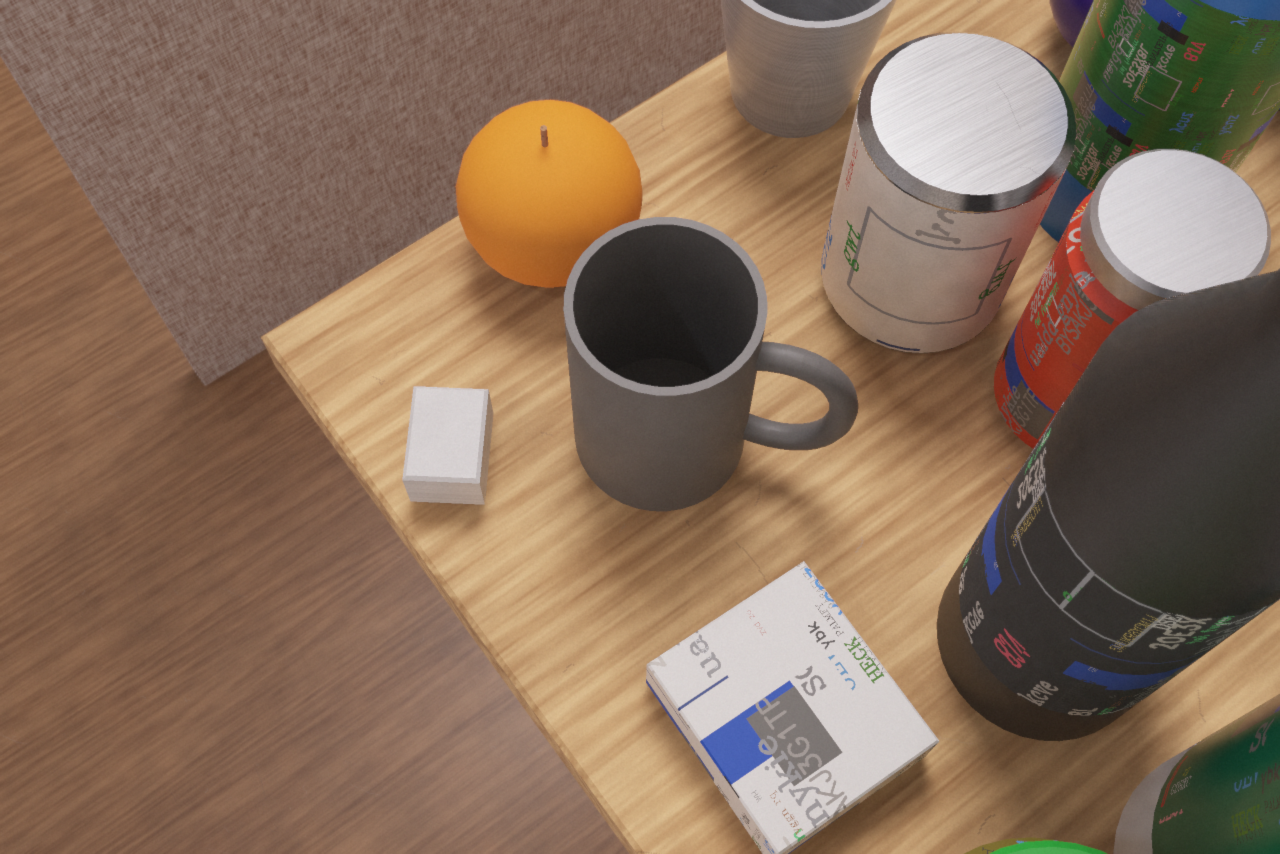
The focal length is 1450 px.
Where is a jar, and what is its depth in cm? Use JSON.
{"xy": [1125, 268], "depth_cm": 44.2}
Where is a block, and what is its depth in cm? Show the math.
Location: (448, 445)
Edges: (442, 502), (453, 388)
Size in the image = √((453 - 442)² + (502 - 388)²) = 115 px
Real size ≈ 4.2 cm
Distance = focal length · real size / size in the image = 1450 · 4.2 / 115 = 53.0 cm
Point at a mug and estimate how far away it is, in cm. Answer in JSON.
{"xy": [675, 335], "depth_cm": 54.8}
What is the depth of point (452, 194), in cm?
126.7
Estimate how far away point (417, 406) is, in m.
0.535
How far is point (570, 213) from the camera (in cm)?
53.1
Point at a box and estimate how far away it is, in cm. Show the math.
Location: (789, 711)
Edges: (725, 613), (856, 805)
Size in the image = √((856 - 725)² + (805 - 613)²) = 232 px
Real size ≈ 7.7 cm
Distance = focal length · real size / size in the image = 1450 · 7.7 / 232 = 48.1 cm
